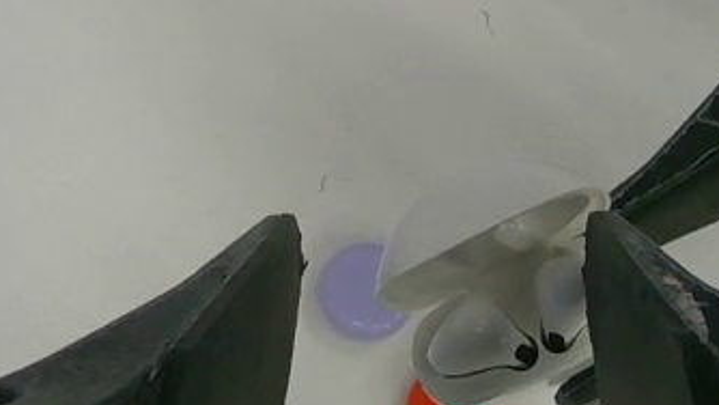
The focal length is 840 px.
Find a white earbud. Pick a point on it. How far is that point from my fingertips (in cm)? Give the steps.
Where the fingertips would meet: pixel (438, 227), depth ≈ 14.9 cm
White earbud: pixel (474, 341), depth ≈ 15.2 cm
Ahead = object depth - fingertip depth = 15.2 - 14.9 = 0.3 cm
Right of the fingertips ≈ 0.6 cm
Down from the fingertips ≈ 2.1 cm
Total distance = √(ahead² + right² + down²) = √(0.3² + 0.6² + 2.1²) = 2.2 cm
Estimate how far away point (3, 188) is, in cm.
44.3
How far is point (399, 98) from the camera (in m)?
0.478
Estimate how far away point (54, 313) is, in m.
0.422
